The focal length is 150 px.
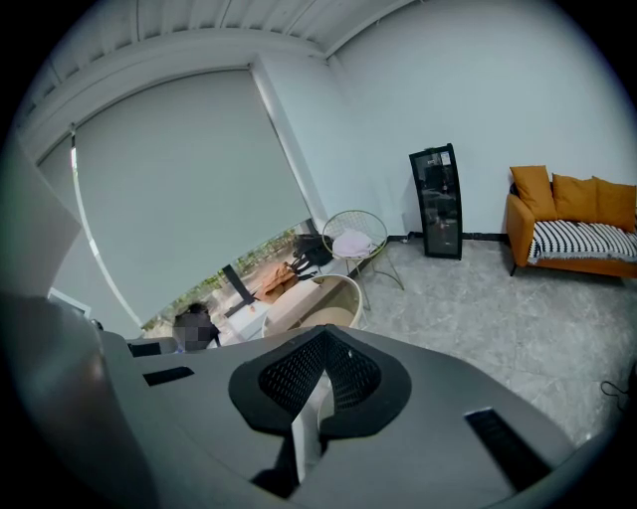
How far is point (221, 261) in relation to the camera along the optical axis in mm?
973

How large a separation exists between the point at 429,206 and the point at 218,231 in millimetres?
1767

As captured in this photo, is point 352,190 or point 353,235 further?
point 352,190

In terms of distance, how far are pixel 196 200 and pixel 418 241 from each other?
7.594 ft

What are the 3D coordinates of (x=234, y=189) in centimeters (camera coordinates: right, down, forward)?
(-69.5, -49.8, 97.8)

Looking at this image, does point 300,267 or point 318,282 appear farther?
point 300,267

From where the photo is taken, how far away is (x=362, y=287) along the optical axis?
56.61 inches

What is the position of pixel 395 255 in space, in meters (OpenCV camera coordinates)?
(0.828, 0.013, 1.695)

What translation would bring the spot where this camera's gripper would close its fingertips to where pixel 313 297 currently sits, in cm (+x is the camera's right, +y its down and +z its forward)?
(-9.3, 27.3, 100.2)

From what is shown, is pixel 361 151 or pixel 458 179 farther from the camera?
pixel 361 151

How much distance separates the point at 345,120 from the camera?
133.2cm

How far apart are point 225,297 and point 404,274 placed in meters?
1.825

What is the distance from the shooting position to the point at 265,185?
1.125 metres

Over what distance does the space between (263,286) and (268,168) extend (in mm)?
1000

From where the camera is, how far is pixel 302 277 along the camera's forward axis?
1232mm

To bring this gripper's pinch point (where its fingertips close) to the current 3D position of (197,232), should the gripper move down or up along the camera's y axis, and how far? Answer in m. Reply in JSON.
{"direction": "up", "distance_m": 0.212}

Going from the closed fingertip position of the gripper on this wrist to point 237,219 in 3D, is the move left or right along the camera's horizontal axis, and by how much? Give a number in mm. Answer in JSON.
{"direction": "left", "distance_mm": 666}

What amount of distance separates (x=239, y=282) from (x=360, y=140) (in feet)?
6.484

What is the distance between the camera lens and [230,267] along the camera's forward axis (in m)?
1.052

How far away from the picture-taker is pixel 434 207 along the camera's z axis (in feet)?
3.791

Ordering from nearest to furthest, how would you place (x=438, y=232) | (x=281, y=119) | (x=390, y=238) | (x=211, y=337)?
(x=211, y=337) → (x=281, y=119) → (x=438, y=232) → (x=390, y=238)

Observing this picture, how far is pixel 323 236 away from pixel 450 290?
1.148m

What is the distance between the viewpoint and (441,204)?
43.21 inches

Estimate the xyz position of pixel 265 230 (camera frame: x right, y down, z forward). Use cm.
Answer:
(-50.0, -20.4, 116.8)

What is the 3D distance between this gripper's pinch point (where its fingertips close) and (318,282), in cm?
99.2

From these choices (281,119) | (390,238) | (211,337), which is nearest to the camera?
(211,337)

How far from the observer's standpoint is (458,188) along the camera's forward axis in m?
0.922
